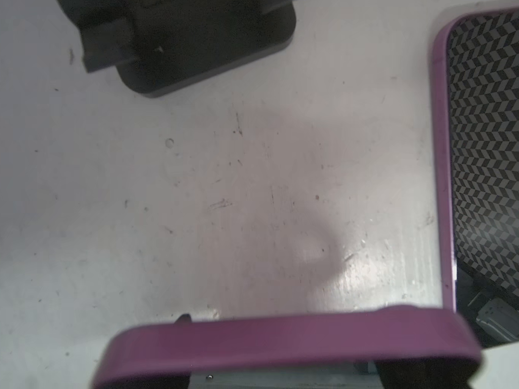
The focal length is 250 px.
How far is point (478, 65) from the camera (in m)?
0.111
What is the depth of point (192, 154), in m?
0.109
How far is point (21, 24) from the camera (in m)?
0.097
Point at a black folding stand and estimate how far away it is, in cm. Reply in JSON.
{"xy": [183, 20], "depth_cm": 9.2}
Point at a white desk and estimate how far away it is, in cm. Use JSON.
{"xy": [9, 210], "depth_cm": 10.4}
